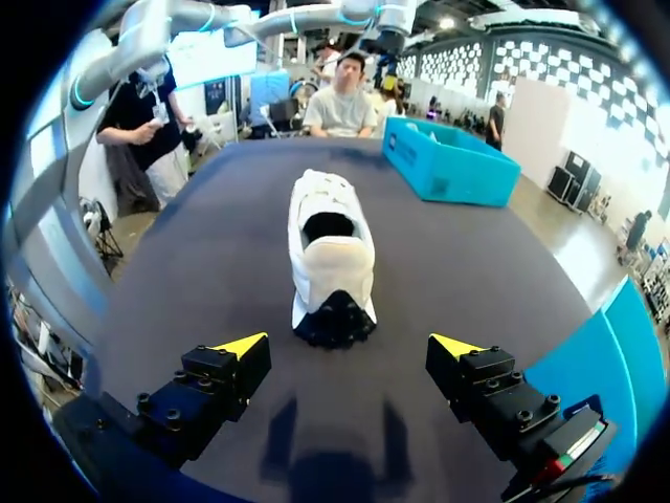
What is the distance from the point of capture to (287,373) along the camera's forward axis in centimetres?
19.6

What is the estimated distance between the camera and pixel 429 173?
43.4cm

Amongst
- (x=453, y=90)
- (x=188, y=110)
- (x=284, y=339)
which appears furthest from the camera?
(x=453, y=90)

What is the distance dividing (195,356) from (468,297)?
322 millimetres

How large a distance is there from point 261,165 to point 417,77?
599.5 cm

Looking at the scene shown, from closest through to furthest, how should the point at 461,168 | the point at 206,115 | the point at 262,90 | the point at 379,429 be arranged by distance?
the point at 379,429 < the point at 461,168 < the point at 262,90 < the point at 206,115

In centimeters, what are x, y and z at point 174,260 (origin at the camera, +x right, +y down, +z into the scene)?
(-30.0, 0.5, 28.9)

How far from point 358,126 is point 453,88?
511.8 cm

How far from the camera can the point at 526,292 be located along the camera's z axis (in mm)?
295

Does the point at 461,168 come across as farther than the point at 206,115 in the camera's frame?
No

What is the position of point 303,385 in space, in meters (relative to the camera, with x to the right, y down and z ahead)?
(-0.046, 0.126, 0.189)

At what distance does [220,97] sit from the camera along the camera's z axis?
11.038ft

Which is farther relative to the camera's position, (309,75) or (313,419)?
(309,75)

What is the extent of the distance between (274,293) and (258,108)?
3300 mm

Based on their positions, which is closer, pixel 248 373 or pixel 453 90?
pixel 248 373

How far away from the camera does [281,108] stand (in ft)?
7.03

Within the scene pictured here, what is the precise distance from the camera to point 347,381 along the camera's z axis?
19.6 cm

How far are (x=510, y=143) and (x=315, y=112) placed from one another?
5.55 m

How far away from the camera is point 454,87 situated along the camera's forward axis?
4.05 m

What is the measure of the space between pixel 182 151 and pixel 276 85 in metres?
2.13

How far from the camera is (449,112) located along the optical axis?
4.54 metres

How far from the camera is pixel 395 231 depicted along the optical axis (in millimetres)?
383

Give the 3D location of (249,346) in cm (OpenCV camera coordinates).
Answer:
(-5.2, 4.6, 9.9)
